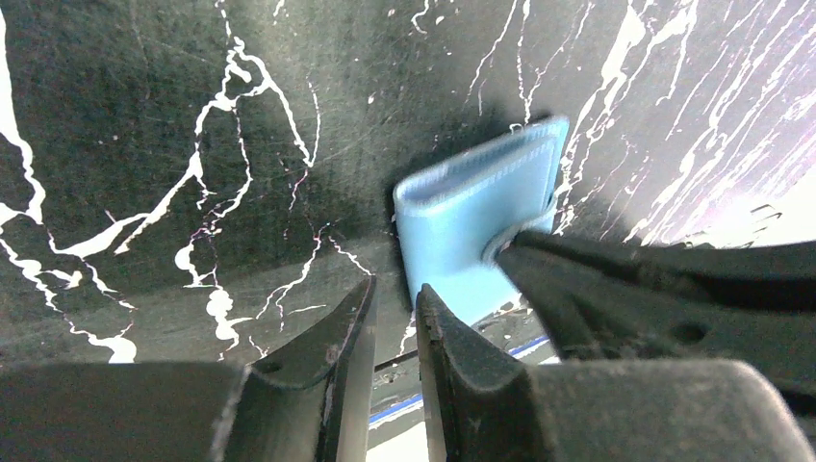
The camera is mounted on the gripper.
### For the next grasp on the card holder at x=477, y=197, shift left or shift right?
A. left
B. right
B.

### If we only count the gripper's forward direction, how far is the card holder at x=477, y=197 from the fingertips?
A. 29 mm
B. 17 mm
A.

